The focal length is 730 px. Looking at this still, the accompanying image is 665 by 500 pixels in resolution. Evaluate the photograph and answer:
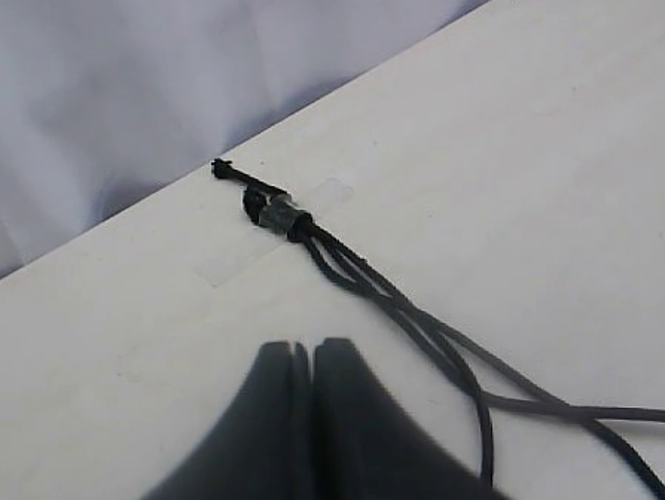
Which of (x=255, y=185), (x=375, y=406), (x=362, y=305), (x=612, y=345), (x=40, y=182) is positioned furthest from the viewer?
(x=255, y=185)

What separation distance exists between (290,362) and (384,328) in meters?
0.390

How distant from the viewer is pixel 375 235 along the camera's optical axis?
557mm

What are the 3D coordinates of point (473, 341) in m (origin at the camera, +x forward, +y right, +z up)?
(0.475, 0.090, -0.059)

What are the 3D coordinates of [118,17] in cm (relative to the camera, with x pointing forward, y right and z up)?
(53.4, -15.8, 17.2)

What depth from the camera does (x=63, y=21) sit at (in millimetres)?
509

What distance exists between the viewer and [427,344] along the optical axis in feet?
1.565

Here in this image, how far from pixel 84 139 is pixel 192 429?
25.4 cm

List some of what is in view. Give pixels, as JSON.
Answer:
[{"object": "cord", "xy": [487, 384]}, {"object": "clear tape", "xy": [331, 192]}]

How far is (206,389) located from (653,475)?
265mm

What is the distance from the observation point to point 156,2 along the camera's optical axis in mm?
549

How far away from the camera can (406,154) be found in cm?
62.4

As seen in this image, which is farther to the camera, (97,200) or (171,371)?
(97,200)

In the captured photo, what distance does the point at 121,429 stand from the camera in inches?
18.23

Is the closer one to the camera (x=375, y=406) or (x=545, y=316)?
(x=375, y=406)

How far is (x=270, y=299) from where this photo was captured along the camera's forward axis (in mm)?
525

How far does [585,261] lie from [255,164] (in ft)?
0.942

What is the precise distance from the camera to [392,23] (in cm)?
72.1
